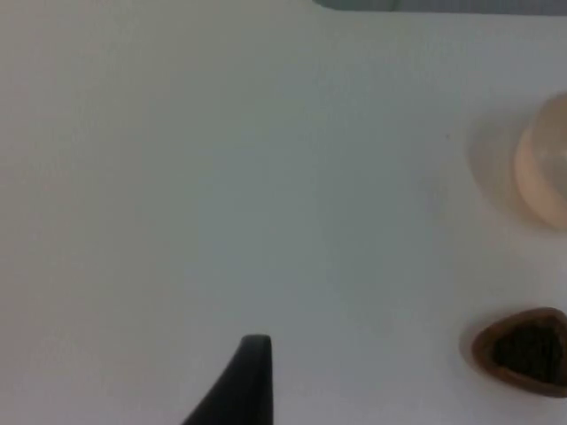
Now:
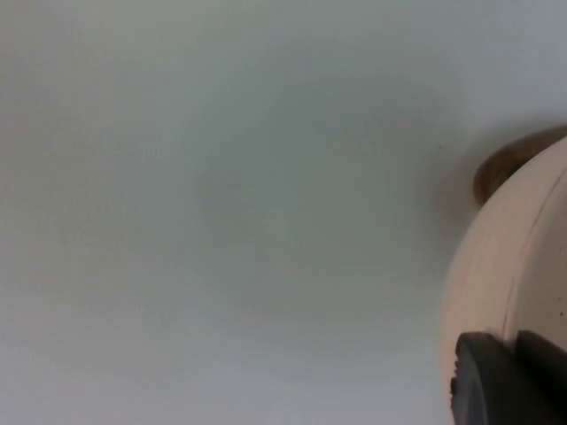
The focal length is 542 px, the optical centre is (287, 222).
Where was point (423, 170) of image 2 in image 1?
[446, 347]
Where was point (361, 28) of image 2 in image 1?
[395, 266]
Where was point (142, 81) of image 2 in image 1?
[277, 305]
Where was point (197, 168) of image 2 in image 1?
[310, 353]
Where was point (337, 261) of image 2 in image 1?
[401, 408]
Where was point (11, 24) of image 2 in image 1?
[210, 281]
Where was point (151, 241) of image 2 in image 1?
[288, 399]
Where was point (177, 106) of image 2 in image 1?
[297, 318]
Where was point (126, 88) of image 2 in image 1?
[269, 310]
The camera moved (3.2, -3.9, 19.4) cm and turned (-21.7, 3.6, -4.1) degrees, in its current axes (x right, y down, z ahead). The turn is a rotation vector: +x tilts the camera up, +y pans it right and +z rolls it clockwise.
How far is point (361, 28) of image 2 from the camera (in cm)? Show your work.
In image 1: (395, 266)
Lens distortion: small
With the camera's turn undone = (395, 266) rotated by (21.7, -3.6, 4.1) degrees = (367, 63)
Parallax in y = 63 - 28 = 35 px
Pixels from centre = 63 - 222 = -159 px
Depth = (focal length * move down - pixels from centre * move ahead) / parallax = (542 * (-3.9) - (-159) * 19.4) / 35 = (-2113.8 - (-3084.6)) / 35 = 970.8 / 35 = 27.7 cm
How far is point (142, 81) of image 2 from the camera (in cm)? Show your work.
In image 1: (277, 305)
Lens distortion: small
With the camera's turn undone = (277, 305) rotated by (21.7, -3.6, 4.1) degrees = (244, 95)
Parallax in x = 244 - 142 = 102 px
Pixels from centre = 244 - 287 = -43 px
Depth = (focal length * move right - pixels from centre * move ahead) / parallax = (542 * 3.2 - (-43) * 19.4) / 102 = (1734.4 - (-834.2)) / 102 = 2568.6 / 102 = 25.2 cm
